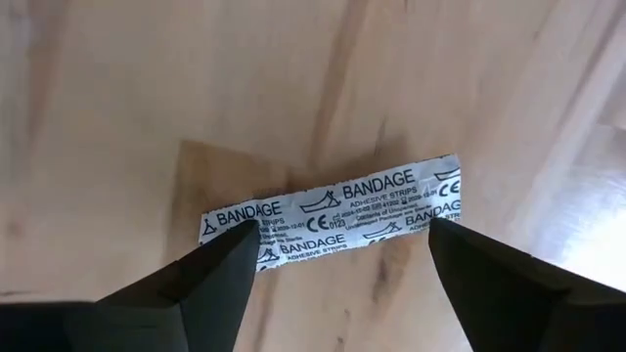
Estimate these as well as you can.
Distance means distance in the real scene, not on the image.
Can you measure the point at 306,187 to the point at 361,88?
0.036 m

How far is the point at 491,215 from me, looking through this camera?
0.117 m

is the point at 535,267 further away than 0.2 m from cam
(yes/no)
no

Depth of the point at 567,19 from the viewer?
0.096 m

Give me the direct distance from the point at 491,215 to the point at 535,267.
0.051 m

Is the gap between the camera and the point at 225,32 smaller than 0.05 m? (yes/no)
no

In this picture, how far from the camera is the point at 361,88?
0.097 m

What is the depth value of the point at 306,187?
0.106 m

